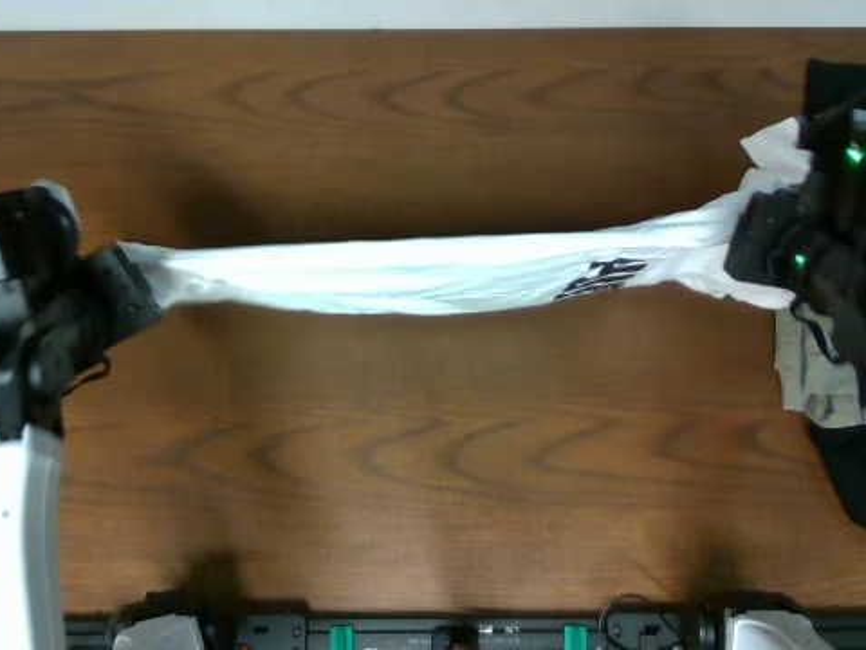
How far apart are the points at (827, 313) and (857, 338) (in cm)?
8.5
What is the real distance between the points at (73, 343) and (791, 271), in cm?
48.3
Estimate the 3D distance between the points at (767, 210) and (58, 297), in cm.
49.2
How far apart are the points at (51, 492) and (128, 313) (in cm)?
18.3
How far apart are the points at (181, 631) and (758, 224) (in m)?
0.539
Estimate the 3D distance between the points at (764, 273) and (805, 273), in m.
0.055
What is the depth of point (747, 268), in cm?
59.6
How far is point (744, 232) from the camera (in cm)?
58.7
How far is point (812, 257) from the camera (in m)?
0.546
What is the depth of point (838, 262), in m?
0.513
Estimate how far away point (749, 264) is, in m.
0.595
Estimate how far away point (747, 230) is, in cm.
58.5
